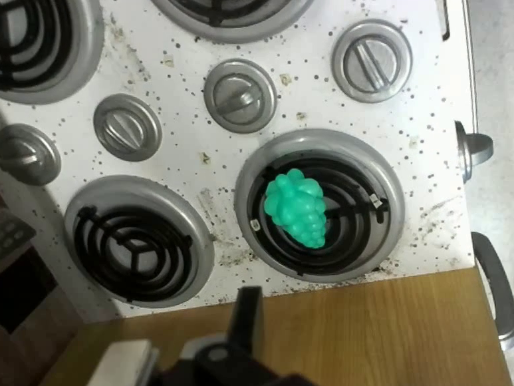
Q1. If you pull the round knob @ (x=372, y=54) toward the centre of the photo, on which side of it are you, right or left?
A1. left

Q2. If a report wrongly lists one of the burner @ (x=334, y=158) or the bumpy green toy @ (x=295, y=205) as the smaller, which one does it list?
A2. the burner

